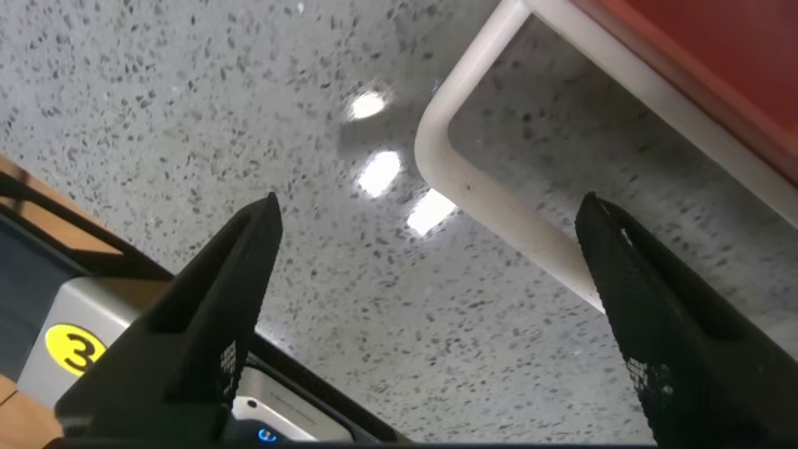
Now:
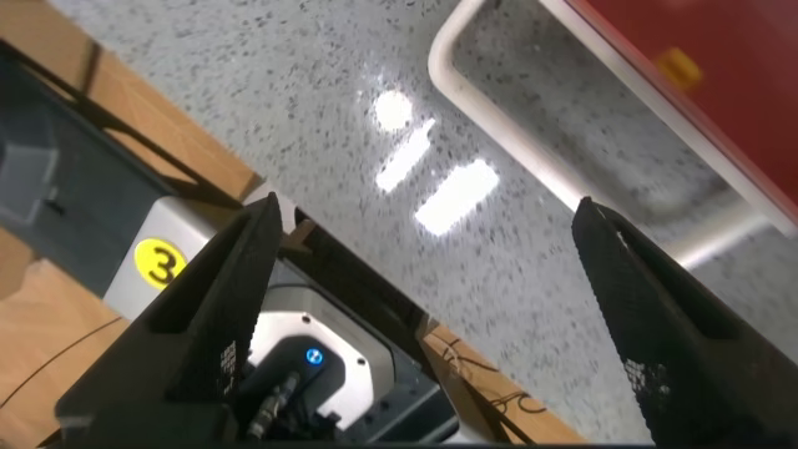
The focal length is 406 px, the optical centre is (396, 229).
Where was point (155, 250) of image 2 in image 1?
[68, 336]
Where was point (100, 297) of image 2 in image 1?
[15, 382]
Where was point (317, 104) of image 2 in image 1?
[226, 197]
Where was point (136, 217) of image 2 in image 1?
[43, 301]
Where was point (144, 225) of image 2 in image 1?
[52, 310]
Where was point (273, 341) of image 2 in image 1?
hidden
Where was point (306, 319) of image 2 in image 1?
[252, 404]
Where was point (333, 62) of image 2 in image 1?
[238, 151]
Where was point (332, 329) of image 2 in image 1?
[281, 413]
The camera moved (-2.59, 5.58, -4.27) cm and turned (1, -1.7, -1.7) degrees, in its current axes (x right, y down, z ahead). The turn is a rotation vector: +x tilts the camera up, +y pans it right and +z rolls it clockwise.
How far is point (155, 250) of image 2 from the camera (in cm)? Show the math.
In image 1: (68, 336)
Lens distortion: small
Without the rotation = (68, 336) rotated by (-1, 1.7, 1.7) degrees = (83, 332)
Disparity in y = 332 − 250 = 82 px
Pixels from centre = 332 − 229 = 103 px
Depth = (focal length × move down − pixels from centre × move ahead) ÷ disparity = (406 × 5.58 − 103 × (-4.27)) ÷ 82 = (2265.48 − (-439.81)) ÷ 82 = 2705.29 ÷ 82 = 33.0 cm
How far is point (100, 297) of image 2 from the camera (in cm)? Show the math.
In image 1: (15, 382)
Lens distortion: small
Without the rotation = (15, 382) rotated by (-1, 1.7, 1.7) degrees = (30, 375)
Disparity in y = 375 − 297 = 78 px
Pixels from centre = 375 − 229 = 146 px
Depth = (focal length × move down − pixels from centre × move ahead) ÷ disparity = (406 × 5.58 − 146 × (-4.27)) ÷ 78 = (2265.48 − (-623.42)) ÷ 78 = 2888.9 ÷ 78 = 37.0 cm
